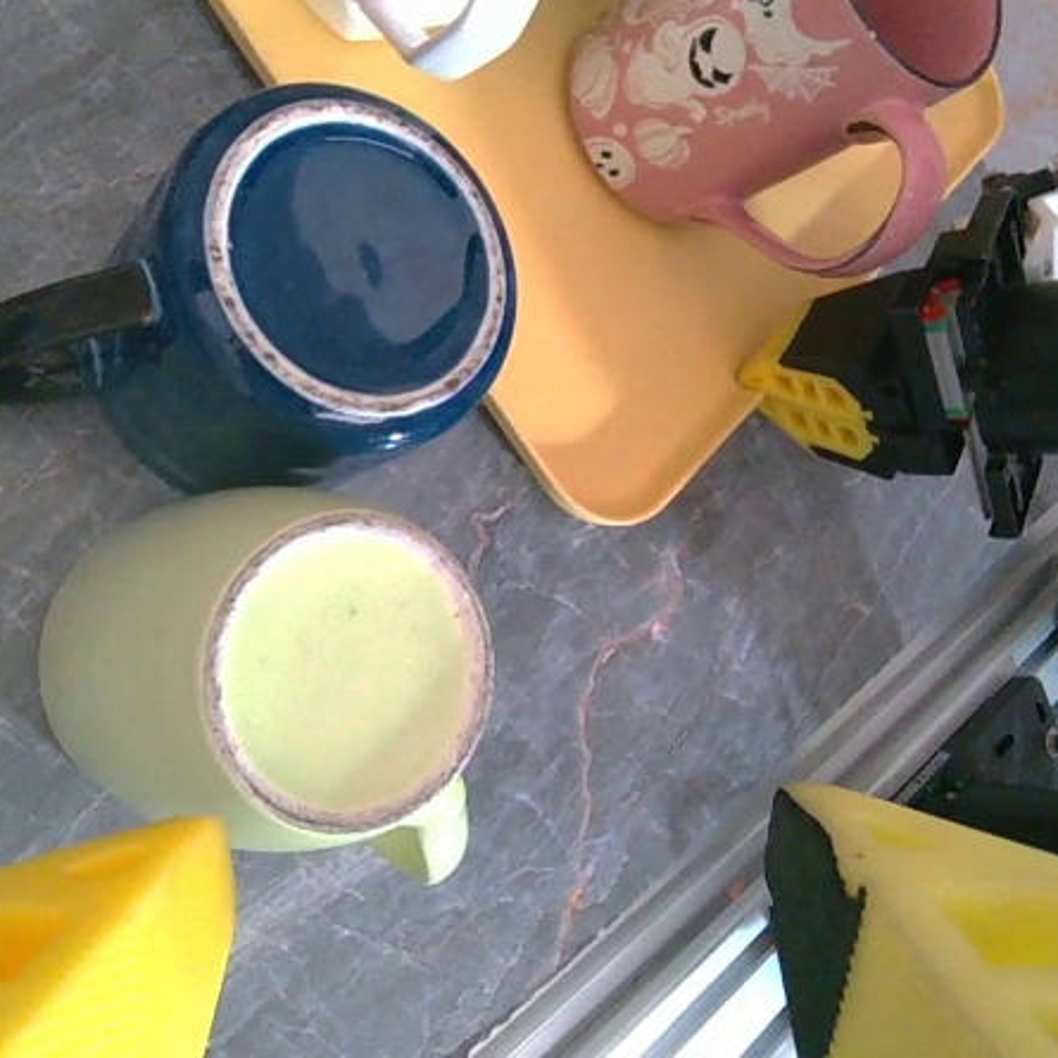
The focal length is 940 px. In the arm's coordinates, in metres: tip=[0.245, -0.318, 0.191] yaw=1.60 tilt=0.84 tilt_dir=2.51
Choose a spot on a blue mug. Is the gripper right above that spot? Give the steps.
Blue mug: pixel (343, 274)
Spot straight below the gripper: (247, 766)
Offset right in the image ≈ 0.023 m
Offset up in the image ≈ 0.098 m
Image right, in the arm's axes = (cos(yaw), sin(yaw)) = (cos(1.60), sin(1.60)) = (-0.029, 1.000)
Image up, in the arm's axes = (-sin(yaw), cos(yaw)) = (-1.000, -0.029)
Move = offset right × image right + offset up × image up = 0.023 × (-0.029, 1.000) + 0.098 × (-1.000, -0.029) = (-0.099, 0.020) m
Goal = tip + move = (0.245, -0.318) + (-0.099, 0.020) = (0.146, -0.298) m
Distance to move = √((-0.099)² + 0.020²) = 0.101 m
Lined up (within 0.02 m)? 0.101 ≥ 0.02, so no
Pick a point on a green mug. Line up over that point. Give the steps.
Green mug: pixel (331, 666)
Spot straight below the gripper: (247, 766)
Offset right in the image ≈ 0.015 m
Offset up in the image ≈ 0.017 m
Image right, in the arm's axes = (cos(yaw), sin(yaw)) = (cos(1.60), sin(1.60)) = (-0.029, 1.000)
Image up, in the arm's axes = (-sin(yaw), cos(yaw)) = (-1.000, -0.029)
Move = offset right × image right + offset up × image up = 0.015 × (-0.029, 1.000) + 0.017 × (-1.000, -0.029) = (-0.017, 0.015) m
Goal = tip + move = (0.245, -0.318) + (-0.017, 0.015) = (0.228, -0.303) m
Distance to move = √((-0.017)² + 0.015²) = 0.023 m
Lined up before the move (within 0.02 m)? 0.023 ≥ 0.02, so no
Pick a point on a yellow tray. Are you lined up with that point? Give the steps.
Yellow tray: pixel (616, 369)
Spot straight below the gripper: (247, 766)
Offset right in the image ≈ 0.166 m
Offset up in the image ≈ 0.121 m
Image right, in the arm's axes = (cos(yaw), sin(yaw)) = (cos(1.60), sin(1.60)) = (-0.029, 1.000)
Image up, in the arm's axes = (-sin(yaw), cos(yaw)) = (-1.000, -0.029)
Move = offset right × image right + offset up × image up = 0.166 × (-0.029, 1.000) + 0.121 × (-1.000, -0.029) = (-0.126, 0.162) m
Goal = tip + move = (0.245, -0.318) + (-0.126, 0.162) = (0.119, -0.156) m
Distance to move = √((-0.126)² + 0.162²) = 0.205 m
Lined up (within 0.02 m)? 0.205 ≥ 0.02, so no
